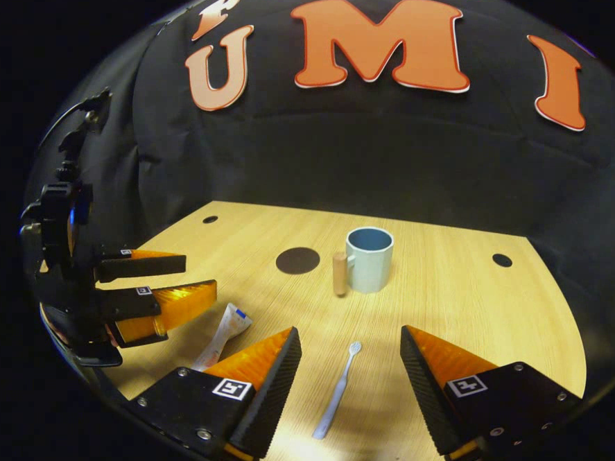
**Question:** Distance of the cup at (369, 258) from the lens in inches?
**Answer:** 11.8 in

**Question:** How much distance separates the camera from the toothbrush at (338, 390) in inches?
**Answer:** 7.7 in

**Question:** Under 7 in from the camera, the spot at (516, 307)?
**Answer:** no

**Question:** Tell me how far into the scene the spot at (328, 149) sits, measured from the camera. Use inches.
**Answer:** 19.0 in

